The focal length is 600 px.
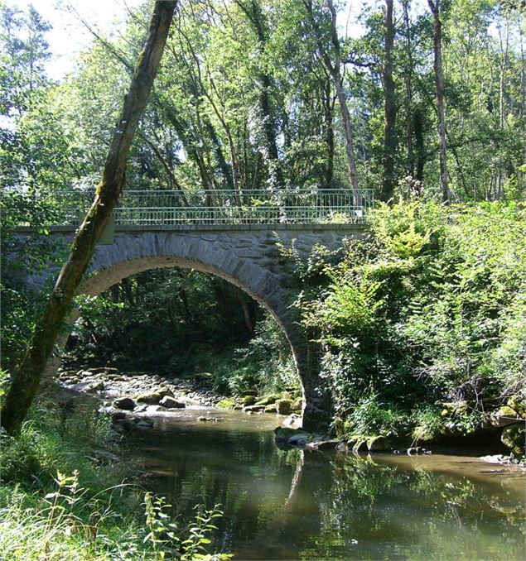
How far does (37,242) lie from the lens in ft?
31.0

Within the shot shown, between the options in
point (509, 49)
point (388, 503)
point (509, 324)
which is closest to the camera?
point (388, 503)

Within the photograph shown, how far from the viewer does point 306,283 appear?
11312mm

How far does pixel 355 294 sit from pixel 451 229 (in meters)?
2.60

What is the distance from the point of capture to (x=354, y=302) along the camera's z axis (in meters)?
9.61

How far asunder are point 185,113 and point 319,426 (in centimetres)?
1188

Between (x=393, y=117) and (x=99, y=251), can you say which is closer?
(x=99, y=251)

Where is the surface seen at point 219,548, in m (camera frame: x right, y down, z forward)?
(-0.34, 2.09, 4.70)

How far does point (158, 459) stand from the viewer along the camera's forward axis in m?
8.26

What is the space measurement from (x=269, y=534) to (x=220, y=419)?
8.04 metres

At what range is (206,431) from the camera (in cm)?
1120

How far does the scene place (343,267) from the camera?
420 inches

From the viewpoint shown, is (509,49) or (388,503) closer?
(388,503)

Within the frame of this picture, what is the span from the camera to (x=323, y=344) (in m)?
10.4

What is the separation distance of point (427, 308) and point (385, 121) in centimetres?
1099

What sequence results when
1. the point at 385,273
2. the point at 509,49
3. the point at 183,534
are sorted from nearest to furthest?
the point at 183,534, the point at 385,273, the point at 509,49

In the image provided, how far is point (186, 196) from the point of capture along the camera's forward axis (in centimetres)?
1309

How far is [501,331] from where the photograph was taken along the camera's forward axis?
8.49 metres

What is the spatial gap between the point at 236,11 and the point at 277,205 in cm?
1070

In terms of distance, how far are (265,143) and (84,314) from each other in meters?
12.5

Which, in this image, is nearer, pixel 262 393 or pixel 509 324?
pixel 509 324

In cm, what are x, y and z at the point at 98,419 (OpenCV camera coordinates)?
(-214, 182, 784)

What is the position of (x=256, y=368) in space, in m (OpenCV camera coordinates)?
(-0.19, 2.52, 17.19)
